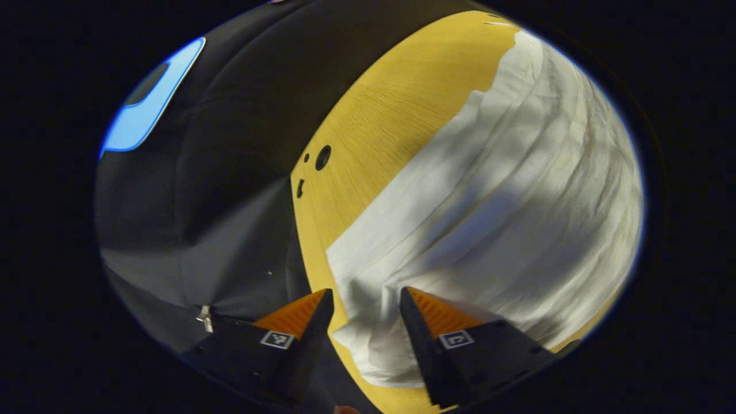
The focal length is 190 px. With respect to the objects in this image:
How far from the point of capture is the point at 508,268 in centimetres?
8.2

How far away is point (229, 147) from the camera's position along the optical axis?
0.954ft

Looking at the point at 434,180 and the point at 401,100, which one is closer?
the point at 434,180

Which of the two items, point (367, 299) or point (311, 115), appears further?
point (311, 115)

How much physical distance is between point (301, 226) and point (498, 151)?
1.080 ft

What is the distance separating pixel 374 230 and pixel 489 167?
119mm

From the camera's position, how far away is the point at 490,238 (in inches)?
3.74

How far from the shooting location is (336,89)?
0.319 meters

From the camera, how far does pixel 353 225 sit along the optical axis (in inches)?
7.99

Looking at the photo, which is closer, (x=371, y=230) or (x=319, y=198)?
(x=371, y=230)

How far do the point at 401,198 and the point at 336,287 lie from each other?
0.491 ft

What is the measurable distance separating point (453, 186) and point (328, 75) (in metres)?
0.365

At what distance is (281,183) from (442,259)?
1.592 ft

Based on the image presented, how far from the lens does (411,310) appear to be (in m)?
0.097

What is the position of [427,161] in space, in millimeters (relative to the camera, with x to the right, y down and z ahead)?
(48, -45, 139)

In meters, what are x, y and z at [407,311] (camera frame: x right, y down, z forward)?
(0.026, 0.075, 0.101)

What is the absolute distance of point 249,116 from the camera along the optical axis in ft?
0.872

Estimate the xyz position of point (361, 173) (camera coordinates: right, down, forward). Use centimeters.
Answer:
(-0.8, -5.3, 22.7)

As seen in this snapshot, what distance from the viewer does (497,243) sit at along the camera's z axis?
0.304 ft

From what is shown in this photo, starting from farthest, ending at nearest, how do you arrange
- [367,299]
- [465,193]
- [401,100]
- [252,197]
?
[252,197], [401,100], [367,299], [465,193]

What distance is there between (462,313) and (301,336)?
85 millimetres

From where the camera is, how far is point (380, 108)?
22.7 centimetres

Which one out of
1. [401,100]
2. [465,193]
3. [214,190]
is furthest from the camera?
[214,190]
